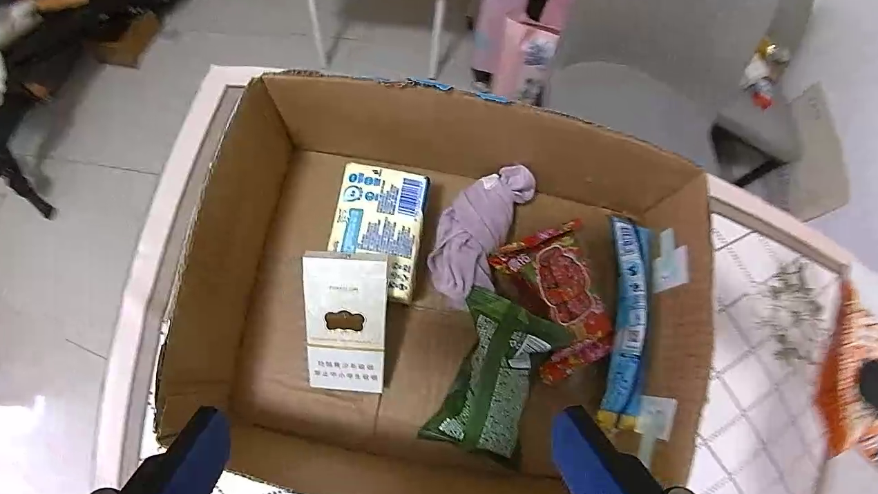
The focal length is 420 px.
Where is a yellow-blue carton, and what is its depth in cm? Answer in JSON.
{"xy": [383, 227], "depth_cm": 29.1}
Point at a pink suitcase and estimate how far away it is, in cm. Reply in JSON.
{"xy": [514, 6], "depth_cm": 78.1}
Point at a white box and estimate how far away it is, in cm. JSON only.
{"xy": [346, 331], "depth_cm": 28.6}
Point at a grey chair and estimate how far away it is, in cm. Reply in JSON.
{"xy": [676, 27], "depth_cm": 53.3}
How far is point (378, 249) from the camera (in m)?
0.29
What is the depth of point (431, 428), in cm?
30.0
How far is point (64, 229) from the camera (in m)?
1.14
